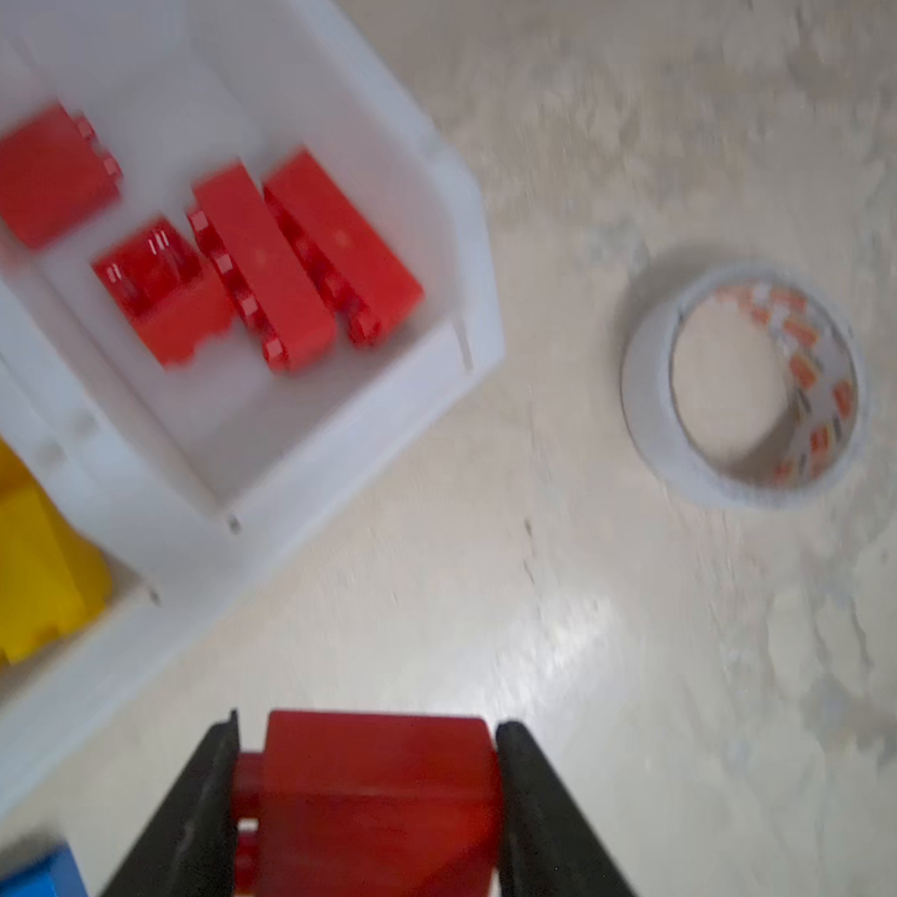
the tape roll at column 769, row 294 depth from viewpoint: 23.0 cm.
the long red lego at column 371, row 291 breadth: 2.6 cm.
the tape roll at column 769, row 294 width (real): 9.3 cm.
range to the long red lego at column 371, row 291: 18.8 cm.
